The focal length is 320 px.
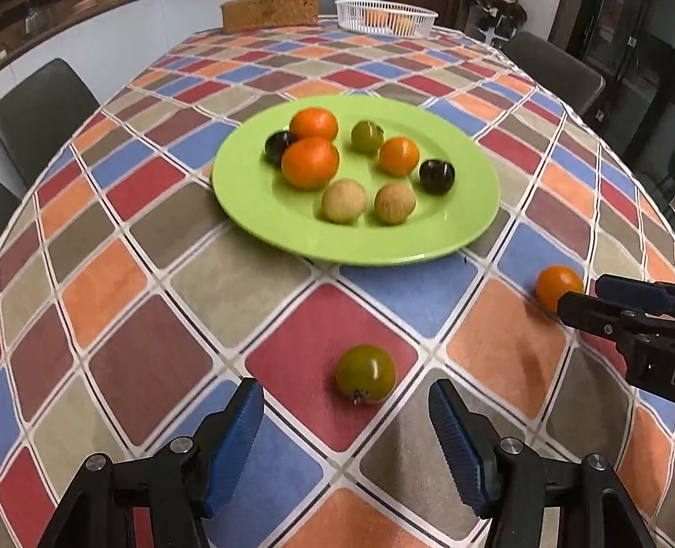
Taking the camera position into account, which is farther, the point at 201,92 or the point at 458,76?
the point at 458,76

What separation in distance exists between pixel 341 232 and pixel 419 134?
0.150 m

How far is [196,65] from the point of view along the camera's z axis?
45.2 centimetres

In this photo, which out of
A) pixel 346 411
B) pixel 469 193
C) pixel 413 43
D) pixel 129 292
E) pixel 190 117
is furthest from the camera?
pixel 413 43

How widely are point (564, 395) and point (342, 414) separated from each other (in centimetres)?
13.2

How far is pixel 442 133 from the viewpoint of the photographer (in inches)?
10.29

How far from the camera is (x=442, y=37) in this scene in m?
0.657

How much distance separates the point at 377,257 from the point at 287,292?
54 millimetres

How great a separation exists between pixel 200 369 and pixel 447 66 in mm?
599

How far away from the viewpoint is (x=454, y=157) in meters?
0.244

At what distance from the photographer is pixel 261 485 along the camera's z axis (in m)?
0.117

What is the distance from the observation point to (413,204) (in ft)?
0.634

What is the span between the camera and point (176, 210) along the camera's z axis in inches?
8.51

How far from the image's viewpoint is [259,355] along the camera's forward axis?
0.508ft

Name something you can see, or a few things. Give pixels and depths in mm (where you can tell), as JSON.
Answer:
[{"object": "green plate", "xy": [258, 195], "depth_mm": 205}, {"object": "brown woven box", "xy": [270, 12]}, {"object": "green tomato", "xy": [366, 373], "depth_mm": 129}, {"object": "white basket", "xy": [385, 16]}]

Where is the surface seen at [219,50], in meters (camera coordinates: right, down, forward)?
(-0.247, -0.474, 0.510)

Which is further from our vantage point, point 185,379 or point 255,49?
point 255,49

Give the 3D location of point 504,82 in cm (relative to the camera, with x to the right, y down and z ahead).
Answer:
(30.9, -37.3, 46.0)
